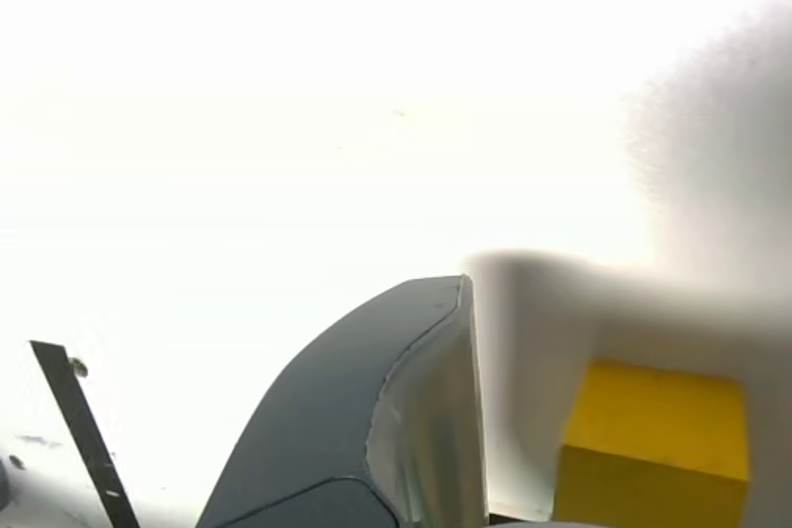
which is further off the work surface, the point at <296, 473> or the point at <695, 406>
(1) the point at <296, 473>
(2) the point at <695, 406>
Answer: 1
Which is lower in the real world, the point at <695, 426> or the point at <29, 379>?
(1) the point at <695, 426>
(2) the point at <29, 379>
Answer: 2
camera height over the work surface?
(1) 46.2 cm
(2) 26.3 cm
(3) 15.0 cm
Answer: 3
